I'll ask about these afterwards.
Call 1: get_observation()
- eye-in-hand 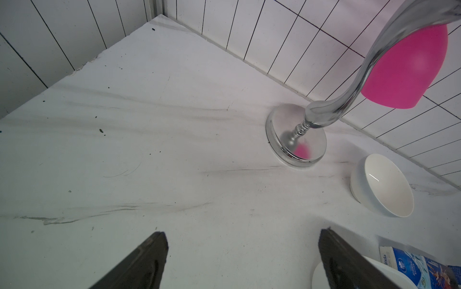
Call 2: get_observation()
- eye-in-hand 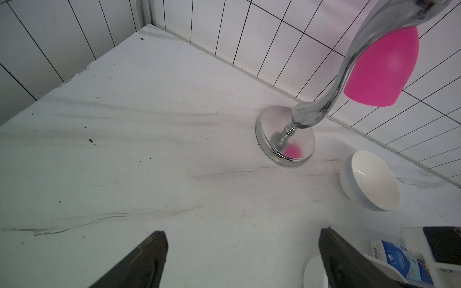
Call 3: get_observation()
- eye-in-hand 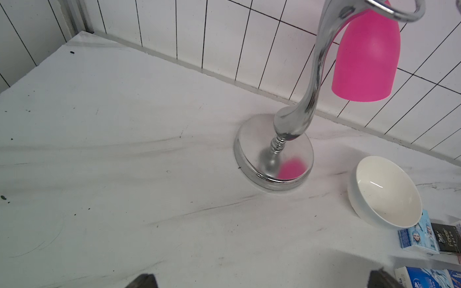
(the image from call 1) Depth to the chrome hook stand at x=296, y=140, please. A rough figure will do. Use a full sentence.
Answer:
The chrome hook stand at x=296, y=140 is at a depth of 0.34 m.
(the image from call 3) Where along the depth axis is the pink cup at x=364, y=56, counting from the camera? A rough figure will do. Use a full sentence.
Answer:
From the look of it, the pink cup at x=364, y=56 is 0.26 m from the camera.
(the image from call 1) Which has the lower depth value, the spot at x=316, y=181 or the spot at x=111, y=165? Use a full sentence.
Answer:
From the camera's viewpoint, the closer of the spot at x=316, y=181 and the spot at x=111, y=165 is the spot at x=111, y=165.
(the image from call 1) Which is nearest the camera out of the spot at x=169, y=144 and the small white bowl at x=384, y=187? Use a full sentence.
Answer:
Of the two, the spot at x=169, y=144 and the small white bowl at x=384, y=187, the one nearest the camera is the spot at x=169, y=144.
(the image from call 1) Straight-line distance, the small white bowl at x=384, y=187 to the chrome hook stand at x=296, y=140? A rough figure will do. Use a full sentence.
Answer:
Between the small white bowl at x=384, y=187 and the chrome hook stand at x=296, y=140, the distance is 0.22 m.
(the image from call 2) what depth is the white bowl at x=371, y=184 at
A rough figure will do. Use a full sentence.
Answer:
In camera coordinates, the white bowl at x=371, y=184 has a depth of 0.37 m.
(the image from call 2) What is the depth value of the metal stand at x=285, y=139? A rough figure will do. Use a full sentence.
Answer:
Along the camera's viewing axis, the metal stand at x=285, y=139 is 0.35 m out.
